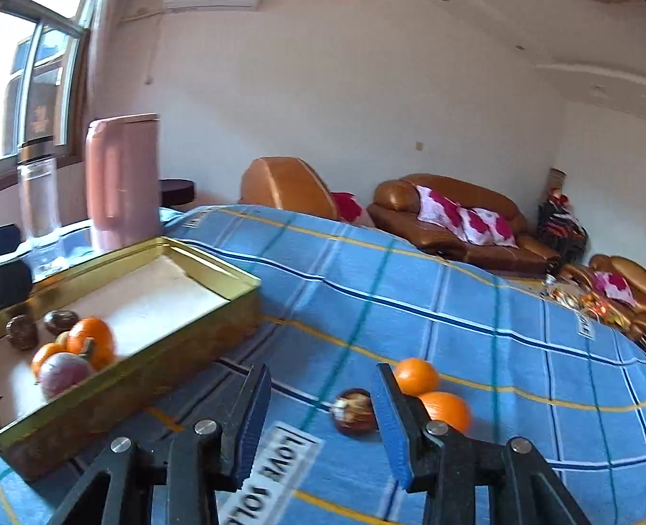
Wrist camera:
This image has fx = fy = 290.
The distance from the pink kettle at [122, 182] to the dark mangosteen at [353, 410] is 0.432 meters.
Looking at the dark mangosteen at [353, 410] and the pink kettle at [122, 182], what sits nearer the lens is the dark mangosteen.
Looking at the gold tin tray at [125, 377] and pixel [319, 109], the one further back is pixel [319, 109].
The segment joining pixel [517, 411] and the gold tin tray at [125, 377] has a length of 0.327 meters.
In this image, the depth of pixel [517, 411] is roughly 0.203 meters.
